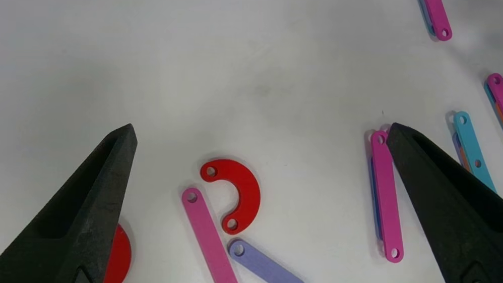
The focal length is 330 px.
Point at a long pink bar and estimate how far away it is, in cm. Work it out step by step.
Position in the image: (393, 236)
Edges: (378, 131), (395, 262)
Size in the image = √((395 - 378)² + (262 - 131)²) = 132 px
Physical size ≈ 13.0 cm
Depth = focal length × physical size / size in the image = 330 × 13.0 / 132 = 32.5 cm
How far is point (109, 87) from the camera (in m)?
0.29
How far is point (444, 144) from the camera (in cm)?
36.0
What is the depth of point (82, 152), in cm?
27.5
